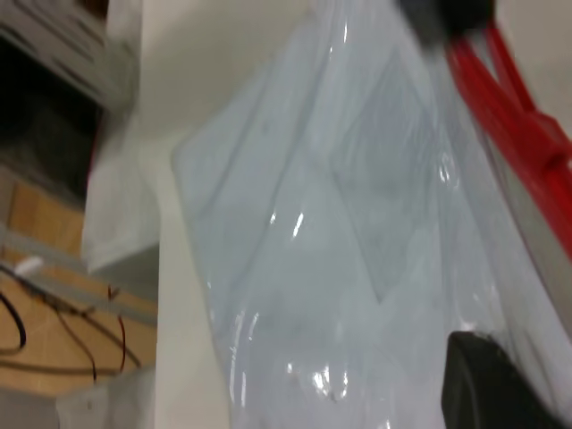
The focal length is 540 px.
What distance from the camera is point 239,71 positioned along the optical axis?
389 mm

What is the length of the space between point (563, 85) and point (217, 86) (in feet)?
0.76

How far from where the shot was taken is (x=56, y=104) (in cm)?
105.2

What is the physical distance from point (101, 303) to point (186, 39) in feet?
2.80

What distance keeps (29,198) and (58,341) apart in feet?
2.68

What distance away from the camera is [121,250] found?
934 millimetres

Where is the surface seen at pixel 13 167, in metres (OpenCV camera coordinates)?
(-0.490, -0.095, 1.008)

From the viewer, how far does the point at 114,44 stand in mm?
1088

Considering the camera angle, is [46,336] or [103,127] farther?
[46,336]

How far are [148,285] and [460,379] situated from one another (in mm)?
983

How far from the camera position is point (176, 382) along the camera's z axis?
315 millimetres

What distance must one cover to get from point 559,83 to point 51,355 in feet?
5.73

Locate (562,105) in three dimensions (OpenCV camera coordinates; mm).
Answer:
(125, -51, 244)

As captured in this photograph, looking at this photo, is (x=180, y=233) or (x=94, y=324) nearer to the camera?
(x=180, y=233)

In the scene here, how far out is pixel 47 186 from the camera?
3.482 feet

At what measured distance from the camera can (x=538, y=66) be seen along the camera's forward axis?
25.7 centimetres

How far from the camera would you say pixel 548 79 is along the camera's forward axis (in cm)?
25.2

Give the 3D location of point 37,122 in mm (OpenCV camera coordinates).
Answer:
(-458, -181, 1030)

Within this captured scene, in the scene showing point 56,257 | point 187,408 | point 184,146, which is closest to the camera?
point 187,408

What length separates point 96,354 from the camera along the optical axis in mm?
1577

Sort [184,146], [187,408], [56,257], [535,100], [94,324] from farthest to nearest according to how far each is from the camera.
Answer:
[94,324]
[56,257]
[184,146]
[187,408]
[535,100]

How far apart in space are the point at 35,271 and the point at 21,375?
92.5 cm
